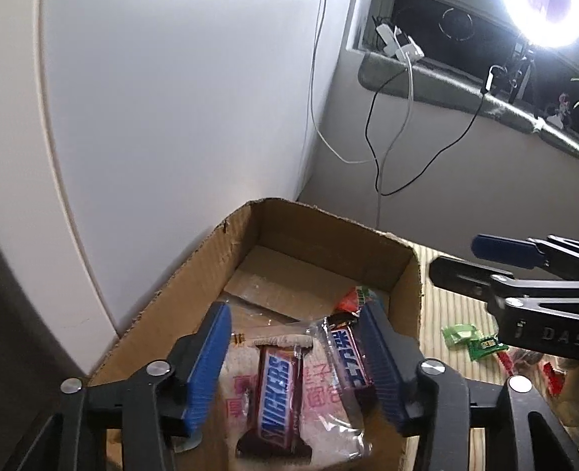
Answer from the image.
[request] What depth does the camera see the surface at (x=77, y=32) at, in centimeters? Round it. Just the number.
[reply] 8
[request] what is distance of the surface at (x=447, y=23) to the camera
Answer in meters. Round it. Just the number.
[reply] 0.98
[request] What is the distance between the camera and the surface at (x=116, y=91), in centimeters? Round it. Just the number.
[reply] 11
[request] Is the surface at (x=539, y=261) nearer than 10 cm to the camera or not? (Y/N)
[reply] N
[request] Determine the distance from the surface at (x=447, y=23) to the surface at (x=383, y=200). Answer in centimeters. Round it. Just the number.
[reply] 100
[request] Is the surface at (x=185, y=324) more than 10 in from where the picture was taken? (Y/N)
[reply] N
